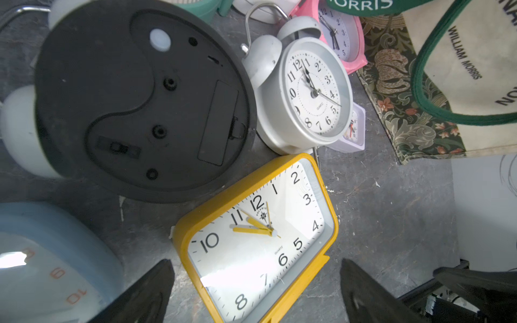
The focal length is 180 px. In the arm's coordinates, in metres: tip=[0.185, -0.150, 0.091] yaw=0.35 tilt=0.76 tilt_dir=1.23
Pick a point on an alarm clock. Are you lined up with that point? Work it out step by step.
Alarm clock: pixel (254, 240)
Where the gripper would land if it went straight down: (220, 237)
Error right in the image ≈ 0.031 m
Error up in the image ≈ -0.007 m
Image right, in the arm's axes = (cos(yaw), sin(yaw)) = (cos(0.35), sin(0.35)) = (0.939, 0.343)
Image up, in the arm's axes = (-sin(yaw), cos(yaw)) = (-0.343, 0.939)
Move = error right × image right + error up × image up = 0.031 × (0.939, 0.343) + (-0.007) × (-0.343, 0.939) = (0.032, 0.004) m
Goal = tip + move = (0.185, -0.150) + (0.032, 0.004) = (0.217, -0.146) m
Distance to move = √(0.032² + 0.004²) = 0.032 m
Lined up (within 0.02 m)? 0.032 ≥ 0.02, so no
